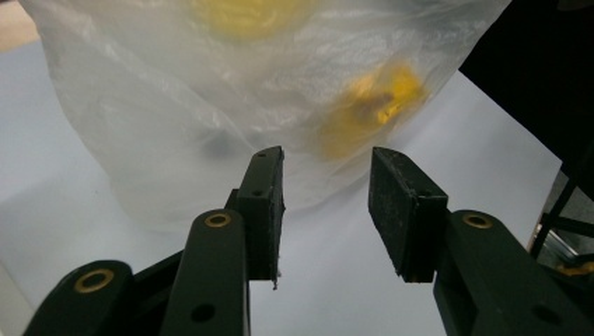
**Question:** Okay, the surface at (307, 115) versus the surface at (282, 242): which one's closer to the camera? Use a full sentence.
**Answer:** For the surface at (307, 115) versus the surface at (282, 242), closer to the camera is the surface at (282, 242).

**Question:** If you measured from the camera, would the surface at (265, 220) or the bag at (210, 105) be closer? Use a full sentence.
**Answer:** Of the surface at (265, 220) and the bag at (210, 105), the shallower in depth is the surface at (265, 220).

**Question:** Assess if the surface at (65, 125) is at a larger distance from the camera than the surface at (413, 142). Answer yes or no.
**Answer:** No.

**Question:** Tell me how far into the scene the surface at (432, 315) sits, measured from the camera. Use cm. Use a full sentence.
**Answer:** Looking through the camera, the surface at (432, 315) is about 28.1 centimeters away.

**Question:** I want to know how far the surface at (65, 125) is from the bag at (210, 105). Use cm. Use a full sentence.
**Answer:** Between the surface at (65, 125) and the bag at (210, 105), the distance is 12.2 centimeters.

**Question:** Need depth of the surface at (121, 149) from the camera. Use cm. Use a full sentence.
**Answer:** Relative to the camera, the surface at (121, 149) sits at a depth of 26.0 centimeters.

